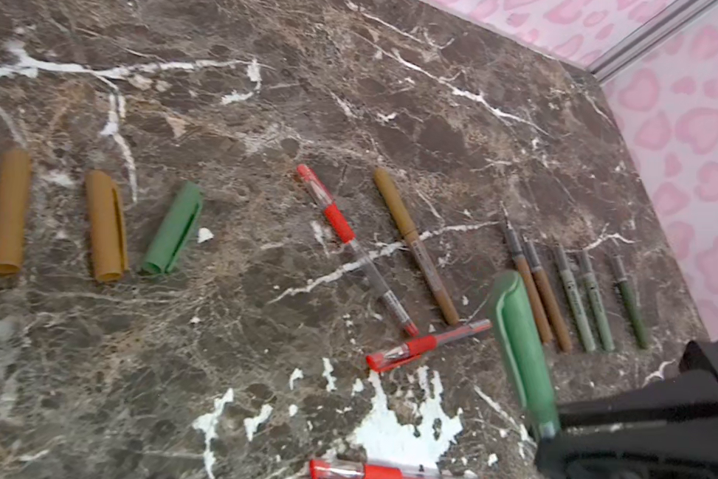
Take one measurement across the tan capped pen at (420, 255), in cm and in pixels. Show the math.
Actual span ≈ 13.9 cm
Edge pixels: (377, 168), (455, 324)
Span in pixels = √((455 − 377)² + (324 − 168)²) = 174 px
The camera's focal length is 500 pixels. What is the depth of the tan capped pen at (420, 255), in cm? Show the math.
Distance = focal length × actual span / span in pixels = 500 × 13.9 / 174 = 39.9 cm
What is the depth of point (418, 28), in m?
0.575
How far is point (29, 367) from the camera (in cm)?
23.5
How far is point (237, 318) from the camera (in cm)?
30.7
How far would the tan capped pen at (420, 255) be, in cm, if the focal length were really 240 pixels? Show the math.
Distance = focal length × actual span / span in pixels = 240 × 13.9 / 174 = 19.2 cm
